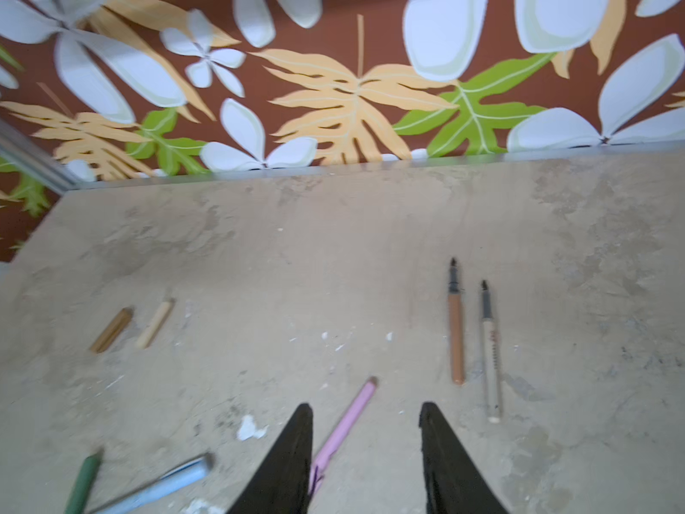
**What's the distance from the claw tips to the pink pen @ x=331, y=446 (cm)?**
about 20 cm

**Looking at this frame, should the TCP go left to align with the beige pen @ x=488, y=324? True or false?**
false

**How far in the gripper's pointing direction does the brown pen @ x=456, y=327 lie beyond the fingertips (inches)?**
about 6 in

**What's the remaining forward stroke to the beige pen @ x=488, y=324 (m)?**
about 0.16 m

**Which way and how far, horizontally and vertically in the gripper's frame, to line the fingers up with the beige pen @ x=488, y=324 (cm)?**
12 cm to the right, 9 cm down

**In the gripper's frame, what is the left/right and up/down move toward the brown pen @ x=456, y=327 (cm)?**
9 cm to the right, 10 cm down

